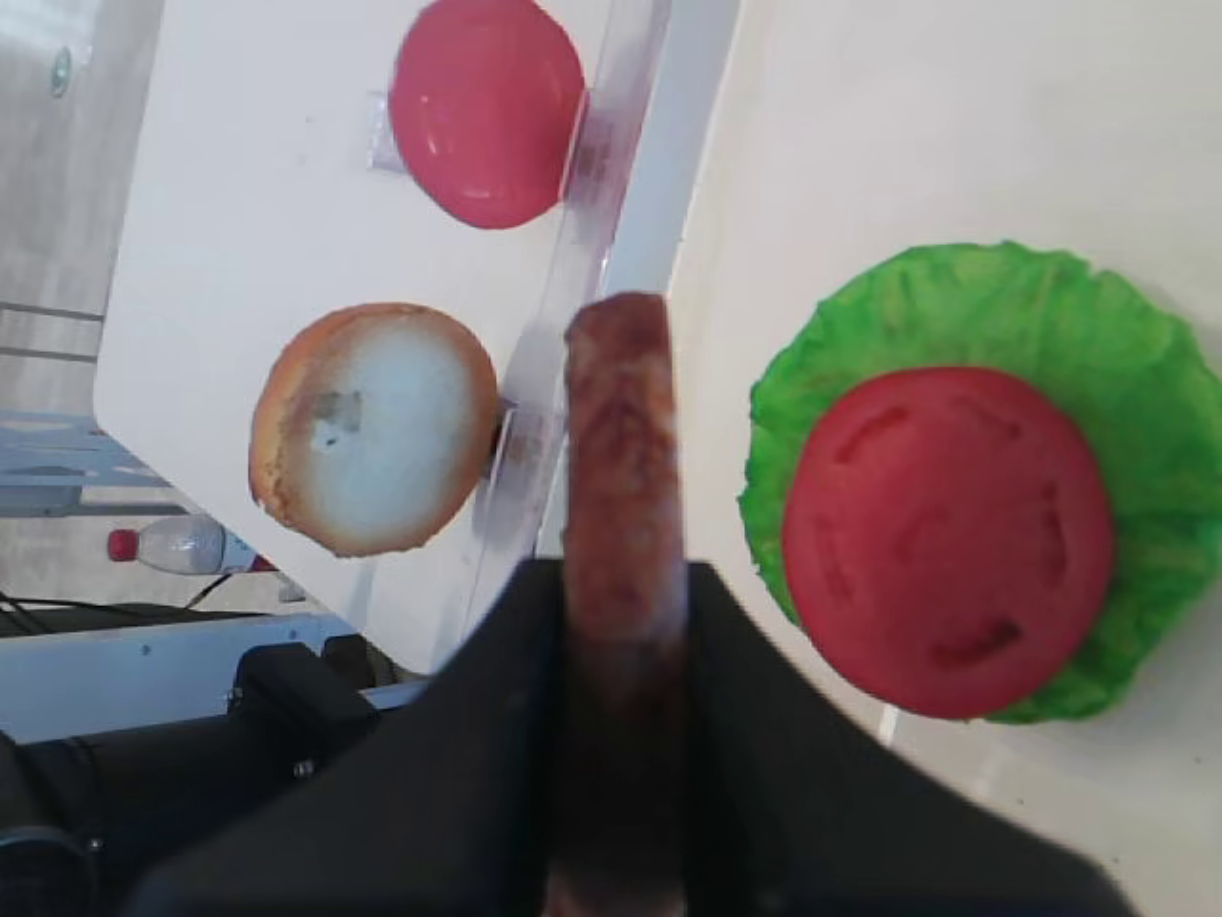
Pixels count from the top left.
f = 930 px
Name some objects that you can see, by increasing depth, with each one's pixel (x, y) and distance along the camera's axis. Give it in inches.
- green lettuce leaf: [1133, 375], 8.3 in
- red tomato slice: [949, 535], 8.7 in
- red tomato slice: [485, 96], 12.5 in
- bread bun: [373, 428], 12.9 in

